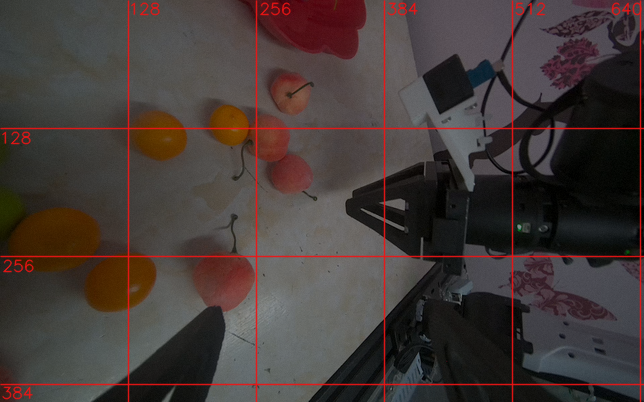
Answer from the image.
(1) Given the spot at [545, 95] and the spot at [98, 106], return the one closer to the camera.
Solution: I'd say the spot at [98, 106].
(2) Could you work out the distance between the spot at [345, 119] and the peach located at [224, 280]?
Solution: Around 0.27 m, point to point.
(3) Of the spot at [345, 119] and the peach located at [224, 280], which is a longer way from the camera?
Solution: That would be the spot at [345, 119].
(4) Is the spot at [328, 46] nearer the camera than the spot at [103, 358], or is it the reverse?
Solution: The spot at [103, 358] is nearer.
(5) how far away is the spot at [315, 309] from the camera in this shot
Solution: 0.26 m.
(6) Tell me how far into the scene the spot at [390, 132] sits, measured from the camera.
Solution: Estimated at 0.44 m.
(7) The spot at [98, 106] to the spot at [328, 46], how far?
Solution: Roughly 0.22 m in a straight line.
